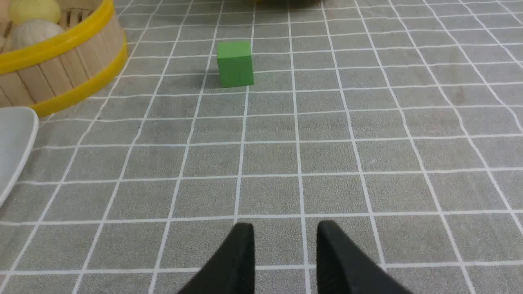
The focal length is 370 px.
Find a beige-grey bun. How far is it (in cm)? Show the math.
Pixel: (35, 30)
Edge pixels: (12, 39), (56, 23)
Size in pixels = sqrt((56 - 12)^2 + (39 - 23)^2) = 47 px
True size: about 4.7 cm
Depth = focal length * true size / size in pixels = 370 * 4.7 / 47 = 37.0 cm
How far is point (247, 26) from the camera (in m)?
0.50
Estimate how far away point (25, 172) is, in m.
0.32
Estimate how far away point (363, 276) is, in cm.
8.2
